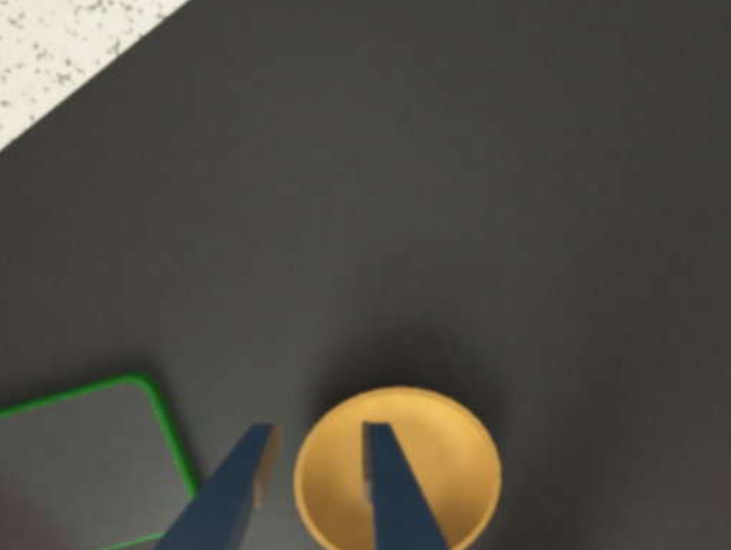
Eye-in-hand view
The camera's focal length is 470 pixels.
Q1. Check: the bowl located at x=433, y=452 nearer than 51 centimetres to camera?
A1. yes

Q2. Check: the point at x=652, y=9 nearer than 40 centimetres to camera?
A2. yes

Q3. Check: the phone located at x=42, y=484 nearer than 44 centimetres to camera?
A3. yes

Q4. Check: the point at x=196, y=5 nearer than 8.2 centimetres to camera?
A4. no

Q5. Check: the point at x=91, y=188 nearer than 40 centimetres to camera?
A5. yes

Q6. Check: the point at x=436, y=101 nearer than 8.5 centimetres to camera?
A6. no

